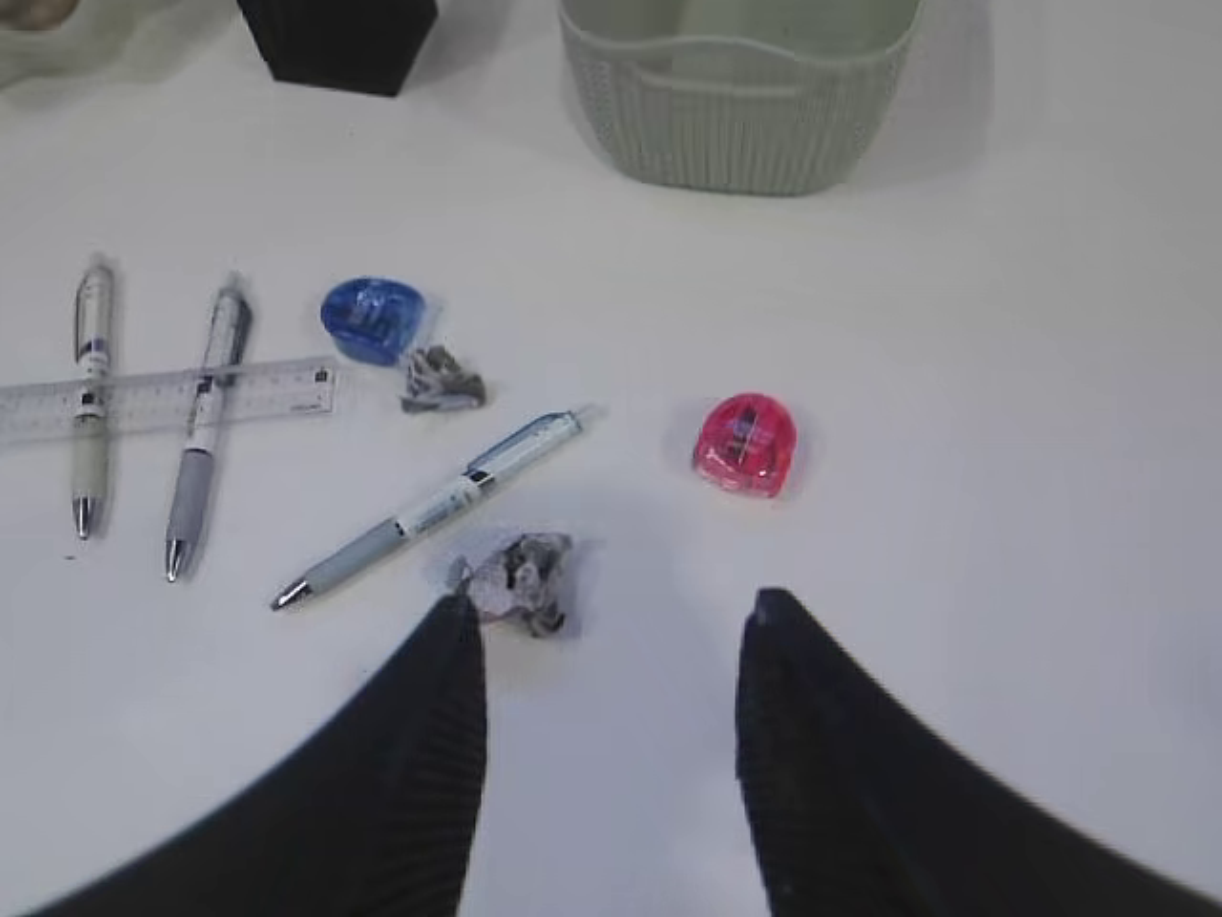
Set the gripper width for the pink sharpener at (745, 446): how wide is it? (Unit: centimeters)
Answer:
3.6 cm.
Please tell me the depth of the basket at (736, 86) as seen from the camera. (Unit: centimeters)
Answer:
37.8 cm.
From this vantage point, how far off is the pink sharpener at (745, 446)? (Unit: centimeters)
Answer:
36.5 cm.
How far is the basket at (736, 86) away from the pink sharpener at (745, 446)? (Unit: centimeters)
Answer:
14.5 cm.
